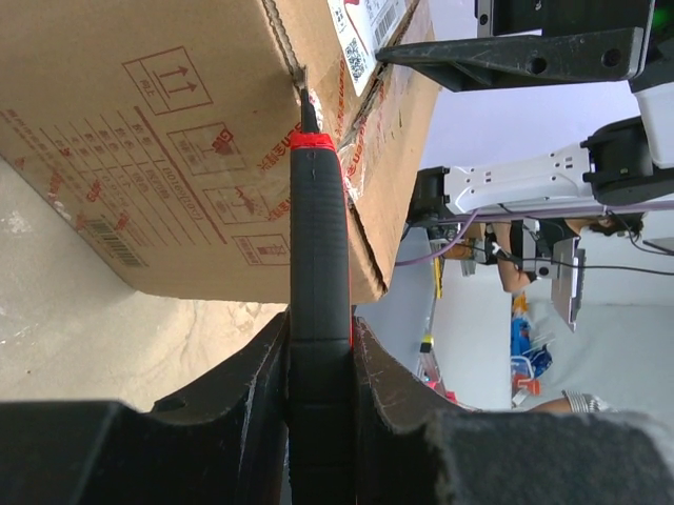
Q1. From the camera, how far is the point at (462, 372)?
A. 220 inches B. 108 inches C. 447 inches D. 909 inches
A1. B

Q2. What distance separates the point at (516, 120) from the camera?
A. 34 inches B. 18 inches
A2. A

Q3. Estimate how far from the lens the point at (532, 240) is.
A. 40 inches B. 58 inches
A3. A

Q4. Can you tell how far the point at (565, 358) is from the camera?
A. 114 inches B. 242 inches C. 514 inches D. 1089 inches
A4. A

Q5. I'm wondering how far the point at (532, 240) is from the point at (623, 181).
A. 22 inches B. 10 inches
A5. A

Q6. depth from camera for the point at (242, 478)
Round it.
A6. 3 inches

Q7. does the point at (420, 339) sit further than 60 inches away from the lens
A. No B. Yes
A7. A

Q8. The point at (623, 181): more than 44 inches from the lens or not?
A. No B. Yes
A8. A

